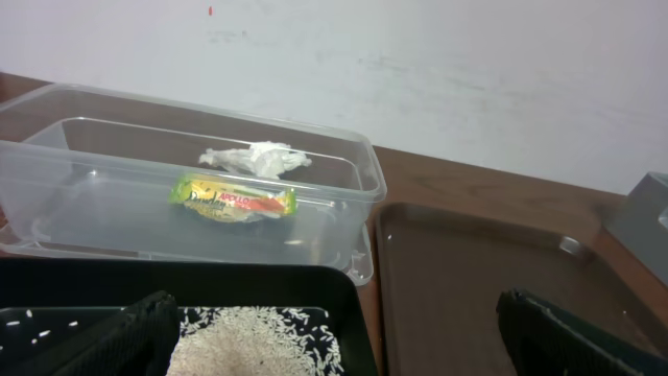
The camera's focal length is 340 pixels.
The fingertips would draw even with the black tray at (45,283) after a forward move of 0.11 metres.
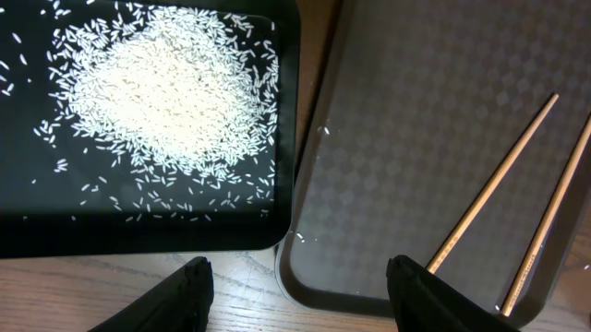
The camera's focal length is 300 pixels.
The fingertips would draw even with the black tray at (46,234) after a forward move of 0.11 metres.
